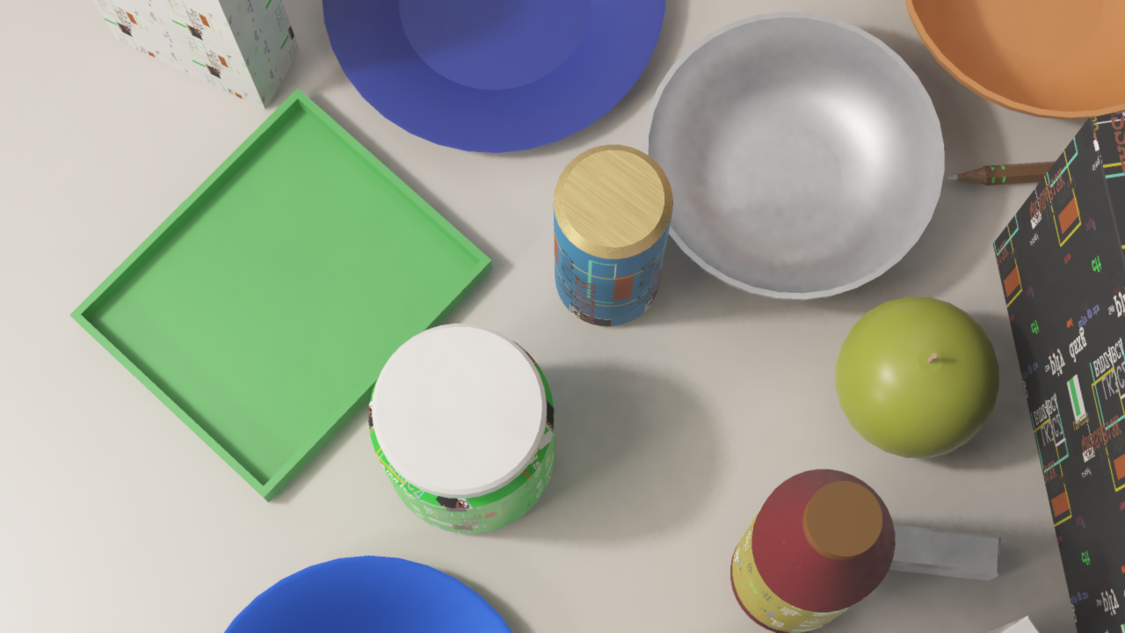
The bowl at [795, 155] is farther from the camera than the jar at [464, 427] by 14.3 centimeters.
The tray at [281, 293] is farther from the camera than pixel [1117, 509] by 13.3 centimeters.
From the can at [610, 234] to the tray at [281, 293] it is 20.9 centimeters.
